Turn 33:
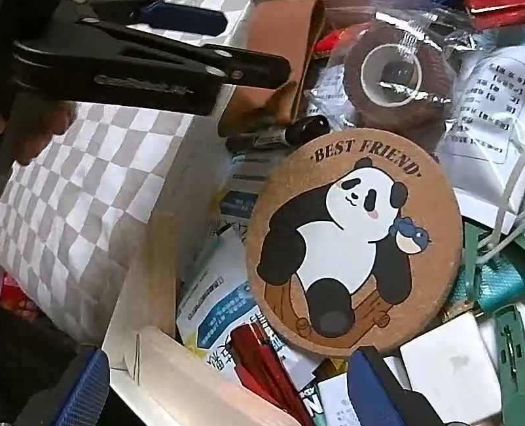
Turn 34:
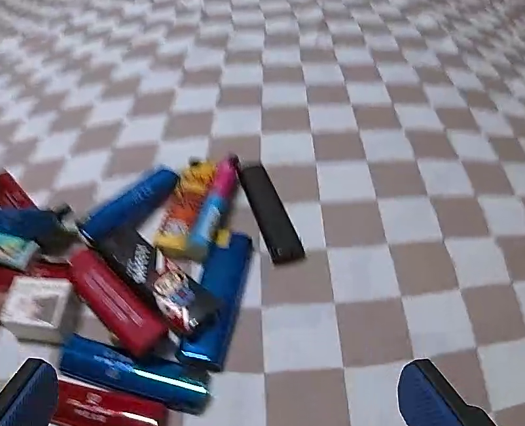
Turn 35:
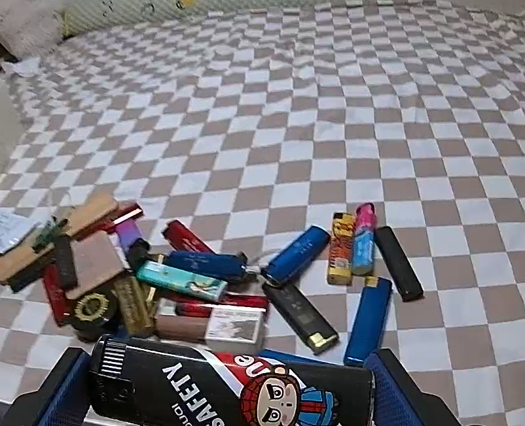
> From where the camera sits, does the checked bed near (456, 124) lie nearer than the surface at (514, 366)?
no
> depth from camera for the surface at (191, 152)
511 mm
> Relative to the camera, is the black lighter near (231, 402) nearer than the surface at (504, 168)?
yes
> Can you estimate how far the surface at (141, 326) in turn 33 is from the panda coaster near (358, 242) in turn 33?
141 mm
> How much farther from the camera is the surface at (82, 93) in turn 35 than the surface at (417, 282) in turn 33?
582 mm
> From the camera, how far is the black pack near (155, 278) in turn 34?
202 mm
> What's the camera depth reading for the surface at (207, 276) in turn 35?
337 mm
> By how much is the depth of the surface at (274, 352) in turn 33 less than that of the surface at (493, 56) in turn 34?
261 mm
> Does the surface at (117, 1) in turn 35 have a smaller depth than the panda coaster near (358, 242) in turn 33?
no
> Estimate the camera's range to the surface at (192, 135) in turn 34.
314 mm
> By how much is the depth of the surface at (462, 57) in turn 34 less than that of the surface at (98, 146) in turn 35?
151 mm
